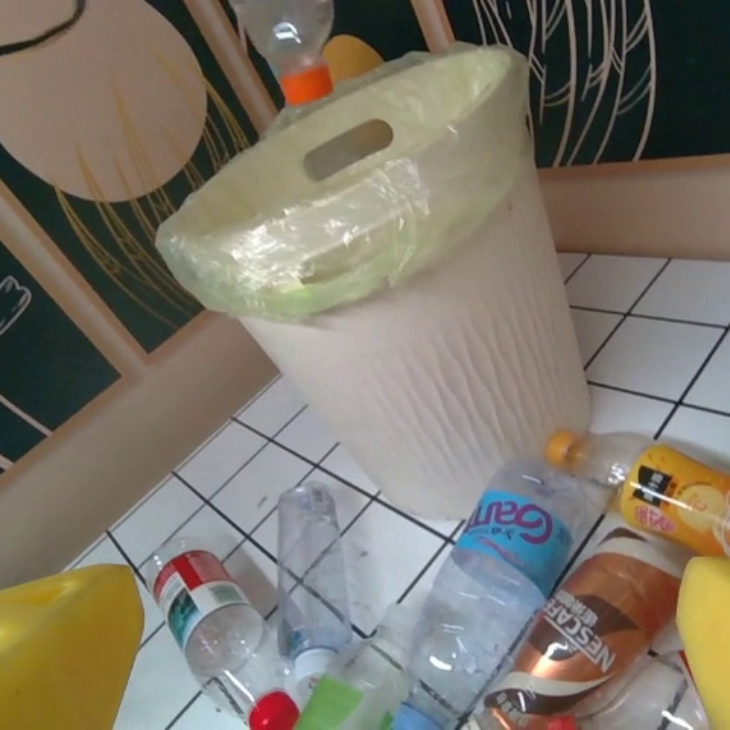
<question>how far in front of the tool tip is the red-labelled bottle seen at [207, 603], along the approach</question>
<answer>I'd say 27.0 cm.</answer>
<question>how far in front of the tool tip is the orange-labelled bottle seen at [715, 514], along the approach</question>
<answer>I'd say 21.2 cm.</answer>
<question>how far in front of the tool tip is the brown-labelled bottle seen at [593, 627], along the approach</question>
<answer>I'd say 16.9 cm.</answer>
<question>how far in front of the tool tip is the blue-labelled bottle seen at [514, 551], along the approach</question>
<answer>I'd say 22.4 cm.</answer>
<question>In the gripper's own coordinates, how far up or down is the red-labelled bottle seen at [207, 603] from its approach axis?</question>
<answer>In the gripper's own frame, the vertical correction needed to align with the red-labelled bottle seen at [207, 603] is 29.9 cm down.</answer>
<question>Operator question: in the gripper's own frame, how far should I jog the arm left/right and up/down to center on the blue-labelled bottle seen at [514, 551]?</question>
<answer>The alignment correction needed for the blue-labelled bottle seen at [514, 551] in the gripper's frame is 7.4 cm right and 20.2 cm down.</answer>
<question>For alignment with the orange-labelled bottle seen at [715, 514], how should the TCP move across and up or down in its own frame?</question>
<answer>The in-plane displacement from the gripper axis to the orange-labelled bottle seen at [715, 514] amounts to 18.7 cm right and 16.2 cm down.</answer>
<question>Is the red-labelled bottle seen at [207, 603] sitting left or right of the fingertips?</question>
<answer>Should be left.</answer>
